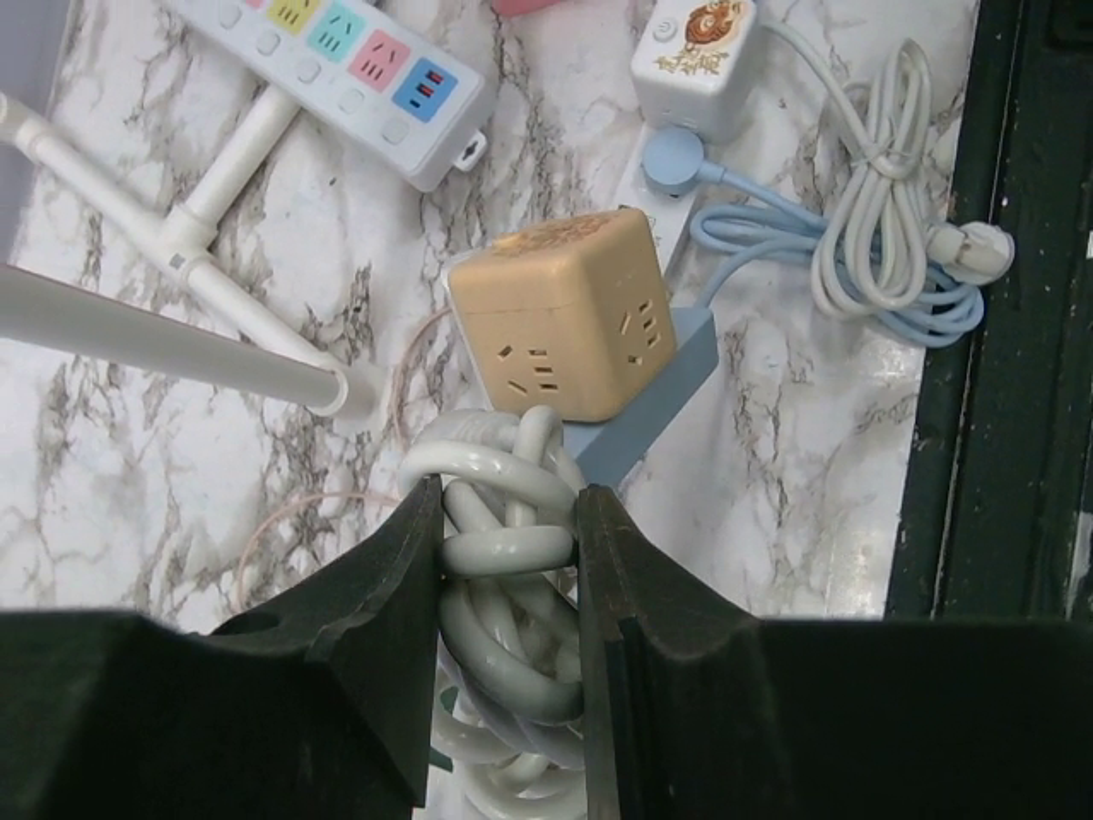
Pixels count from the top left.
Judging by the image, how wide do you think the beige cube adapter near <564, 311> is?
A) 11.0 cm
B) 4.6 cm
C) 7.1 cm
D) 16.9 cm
C
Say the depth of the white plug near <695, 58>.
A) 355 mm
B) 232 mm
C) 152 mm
A
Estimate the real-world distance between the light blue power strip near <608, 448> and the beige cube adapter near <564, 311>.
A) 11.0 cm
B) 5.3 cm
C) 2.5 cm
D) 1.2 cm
B
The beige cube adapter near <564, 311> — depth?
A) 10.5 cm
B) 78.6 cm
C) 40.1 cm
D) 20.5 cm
D
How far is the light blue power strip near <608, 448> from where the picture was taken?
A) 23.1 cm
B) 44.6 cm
A
